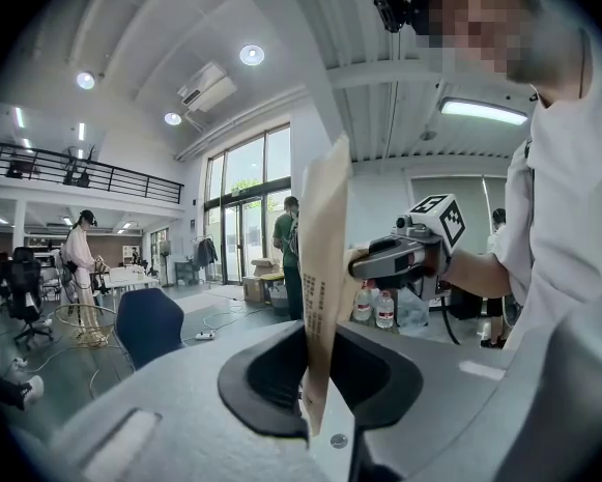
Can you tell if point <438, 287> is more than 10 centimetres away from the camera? Yep
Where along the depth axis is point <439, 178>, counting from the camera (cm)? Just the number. 221.8
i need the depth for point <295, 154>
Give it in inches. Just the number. 132.9
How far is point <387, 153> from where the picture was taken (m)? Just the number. 2.329
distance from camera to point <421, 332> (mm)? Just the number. 1670
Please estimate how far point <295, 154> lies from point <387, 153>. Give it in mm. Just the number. 1999
